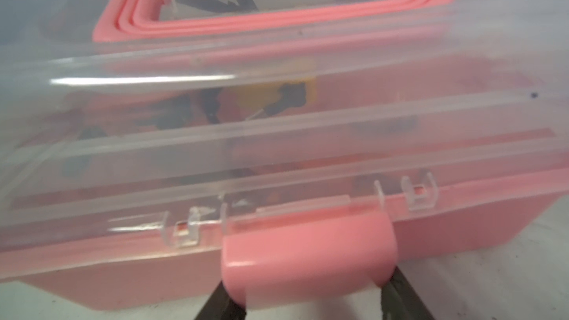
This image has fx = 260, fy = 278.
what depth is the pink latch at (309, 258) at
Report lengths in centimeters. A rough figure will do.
It's 7 centimeters away.
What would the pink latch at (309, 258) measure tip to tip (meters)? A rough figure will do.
It's 0.05 meters long.
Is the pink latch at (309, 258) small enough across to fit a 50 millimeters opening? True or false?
true
